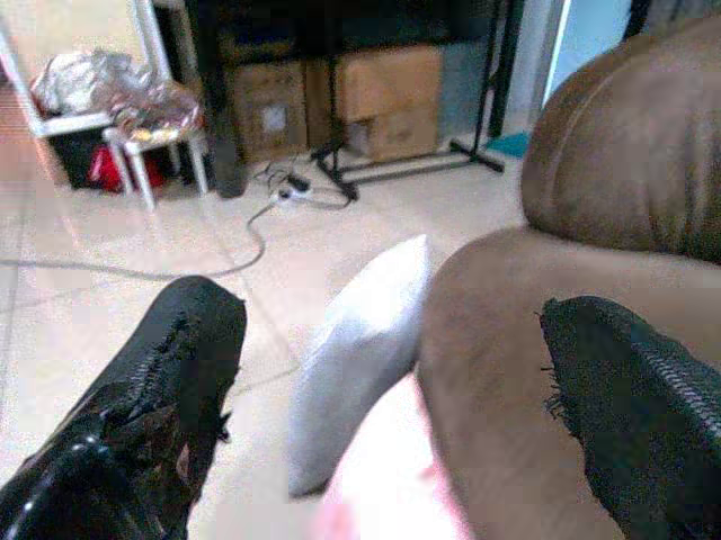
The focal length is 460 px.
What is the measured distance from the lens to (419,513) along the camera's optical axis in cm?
39.0

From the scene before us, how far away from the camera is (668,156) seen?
1.993 feet

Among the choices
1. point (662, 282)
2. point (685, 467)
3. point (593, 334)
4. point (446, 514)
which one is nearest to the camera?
point (685, 467)

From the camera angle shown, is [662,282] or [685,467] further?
[662,282]

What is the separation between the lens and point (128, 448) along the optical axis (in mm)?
60

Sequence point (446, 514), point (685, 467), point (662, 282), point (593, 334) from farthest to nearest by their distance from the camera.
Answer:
point (662, 282) > point (446, 514) > point (593, 334) > point (685, 467)

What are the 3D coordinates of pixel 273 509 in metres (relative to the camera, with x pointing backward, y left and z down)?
(-0.748, 0.145, 0.399)

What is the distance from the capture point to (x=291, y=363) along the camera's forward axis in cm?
101.9

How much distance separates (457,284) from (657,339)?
52.0cm

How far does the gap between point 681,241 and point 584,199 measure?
150 mm

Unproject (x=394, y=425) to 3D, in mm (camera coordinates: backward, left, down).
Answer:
(-455, -33, 159)

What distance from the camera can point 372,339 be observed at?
1.794 feet

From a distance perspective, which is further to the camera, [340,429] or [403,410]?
[340,429]

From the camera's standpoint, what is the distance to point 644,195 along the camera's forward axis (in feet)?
2.065

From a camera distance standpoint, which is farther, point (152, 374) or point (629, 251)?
point (629, 251)

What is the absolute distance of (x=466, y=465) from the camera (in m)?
0.404

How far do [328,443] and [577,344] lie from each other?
63.5 centimetres

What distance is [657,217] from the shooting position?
2.098 feet

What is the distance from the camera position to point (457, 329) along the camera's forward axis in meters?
0.517

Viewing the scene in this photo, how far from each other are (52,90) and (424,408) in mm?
1918

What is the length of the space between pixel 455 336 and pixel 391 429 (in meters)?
0.125

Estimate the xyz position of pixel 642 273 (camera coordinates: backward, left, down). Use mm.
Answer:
(-586, -360, 10)

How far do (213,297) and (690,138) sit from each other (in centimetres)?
70.4
